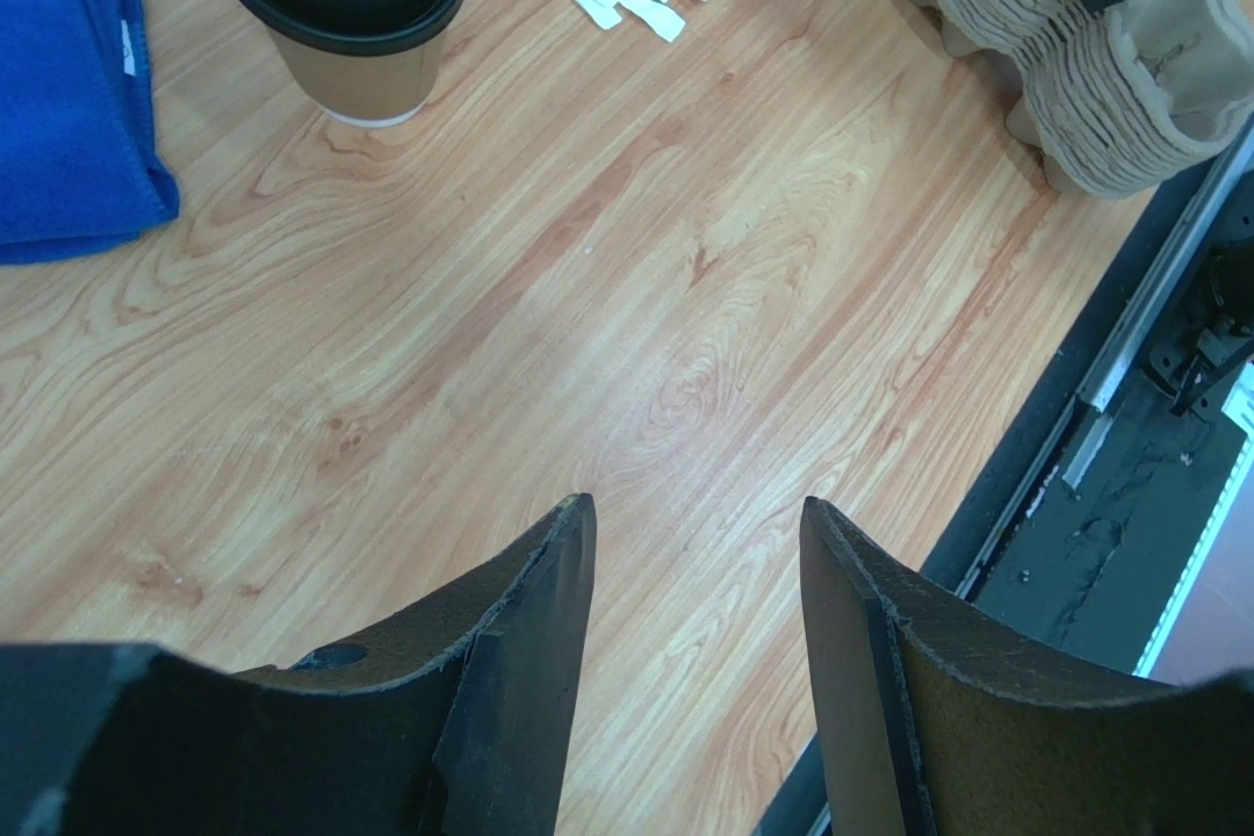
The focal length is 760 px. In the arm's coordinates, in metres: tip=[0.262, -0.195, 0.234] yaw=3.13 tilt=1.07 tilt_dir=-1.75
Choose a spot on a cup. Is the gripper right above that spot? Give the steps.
Cup: at (358, 44)
Where the gripper would land: (560, 539)
Offset right in the picture ≈ -0.093 m
Offset up in the picture ≈ 0.174 m
Picture right, in the arm's axes = (cos(yaw), sin(yaw)) = (cos(3.13), sin(3.13)) = (-1.000, 0.012)
Picture up, in the arm's axes = (-sin(yaw), cos(yaw)) = (-0.012, -1.000)
Move = offset right · picture right + offset up · picture up = -0.093 · (-1.000, 0.012) + 0.174 · (-0.012, -1.000) = (0.091, -0.175) m
Goal = tip + move = (0.262, -0.195) + (0.091, -0.175) = (0.353, -0.370) m
Distance to move = √(0.091² + (-0.175)²) = 0.197 m
Lined up (within 0.02 m)? 0.197 ≥ 0.02, so no
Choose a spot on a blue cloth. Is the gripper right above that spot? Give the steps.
Blue cloth: at (58, 178)
Where the gripper would land: (560, 539)
Offset right in the picture ≈ -0.202 m
Offset up in the picture ≈ 0.132 m
Picture right, in the arm's axes = (cos(yaw), sin(yaw)) = (cos(3.13), sin(3.13)) = (-1.000, 0.012)
Picture up, in the arm's axes = (-sin(yaw), cos(yaw)) = (-0.012, -1.000)
Move = offset right · picture right + offset up · picture up = -0.202 · (-1.000, 0.012) + 0.132 · (-0.012, -1.000) = (0.200, -0.134) m
Goal = tip + move = (0.262, -0.195) + (0.200, -0.134) = (0.462, -0.329) m
Distance to move = √(0.200² + (-0.134)²) = 0.241 m
Lined up (within 0.02 m)? 0.241 ≥ 0.02, so no
